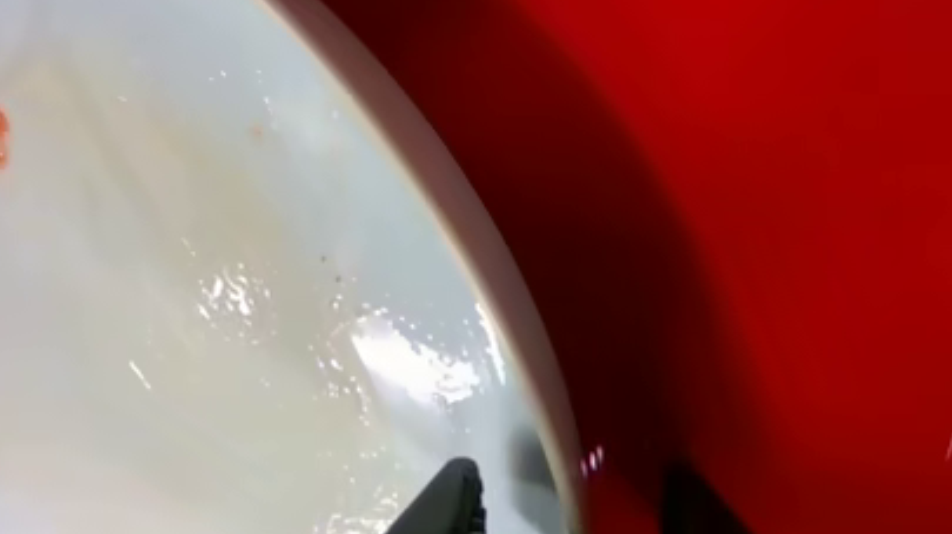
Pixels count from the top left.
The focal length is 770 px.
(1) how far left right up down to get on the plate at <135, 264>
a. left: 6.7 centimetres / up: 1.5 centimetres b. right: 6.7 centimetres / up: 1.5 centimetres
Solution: a
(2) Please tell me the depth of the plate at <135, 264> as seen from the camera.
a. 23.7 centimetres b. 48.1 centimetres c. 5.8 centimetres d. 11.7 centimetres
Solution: d
